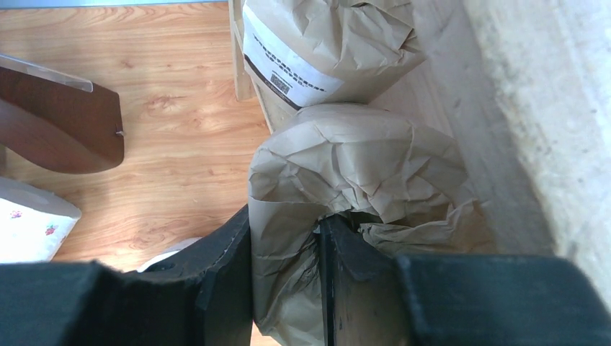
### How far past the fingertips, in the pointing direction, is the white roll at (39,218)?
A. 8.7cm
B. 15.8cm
A

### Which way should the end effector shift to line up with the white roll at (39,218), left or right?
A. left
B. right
A

